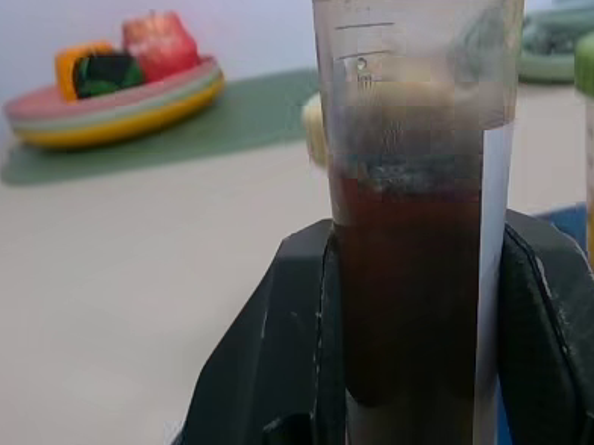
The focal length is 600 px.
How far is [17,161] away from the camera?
1.905ft

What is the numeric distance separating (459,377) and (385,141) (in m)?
0.034

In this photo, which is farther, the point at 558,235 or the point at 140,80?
the point at 140,80

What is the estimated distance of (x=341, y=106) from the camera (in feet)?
0.251

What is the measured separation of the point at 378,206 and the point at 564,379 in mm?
29

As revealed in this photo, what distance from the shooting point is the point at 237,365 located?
0.066 meters

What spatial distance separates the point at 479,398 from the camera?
0.274 feet

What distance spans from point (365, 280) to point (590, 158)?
0.106m

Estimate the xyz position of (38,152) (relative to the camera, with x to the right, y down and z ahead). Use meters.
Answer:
(-0.244, -0.068, 0.593)

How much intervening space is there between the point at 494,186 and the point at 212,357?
0.129 ft

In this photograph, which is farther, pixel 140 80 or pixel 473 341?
pixel 140 80

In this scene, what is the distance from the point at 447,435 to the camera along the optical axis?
8.4 centimetres

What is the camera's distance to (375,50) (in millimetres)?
71

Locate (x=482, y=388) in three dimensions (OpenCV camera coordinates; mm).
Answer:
(26, 23, 83)

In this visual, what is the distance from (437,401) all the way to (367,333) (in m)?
0.013

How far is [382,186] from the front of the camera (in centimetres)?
7.5

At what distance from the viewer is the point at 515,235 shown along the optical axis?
0.079 metres

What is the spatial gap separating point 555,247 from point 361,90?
0.104 feet

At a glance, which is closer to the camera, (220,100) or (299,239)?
(299,239)

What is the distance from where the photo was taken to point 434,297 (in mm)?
77

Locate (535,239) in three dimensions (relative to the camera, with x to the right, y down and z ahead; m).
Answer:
(0.031, 0.002, 0.077)
